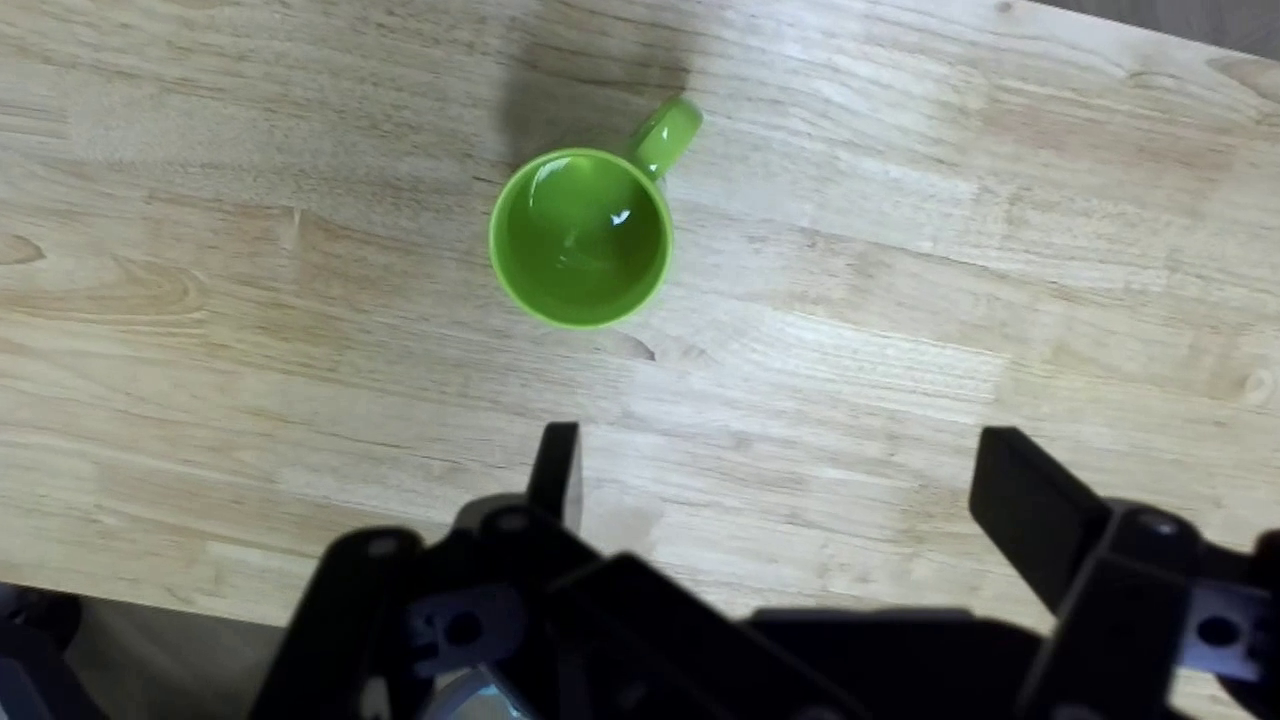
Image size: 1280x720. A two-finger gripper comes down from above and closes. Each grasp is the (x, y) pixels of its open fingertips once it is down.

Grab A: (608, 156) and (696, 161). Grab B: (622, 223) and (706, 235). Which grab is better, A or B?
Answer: B

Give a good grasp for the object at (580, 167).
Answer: [[501, 157], [685, 179]]

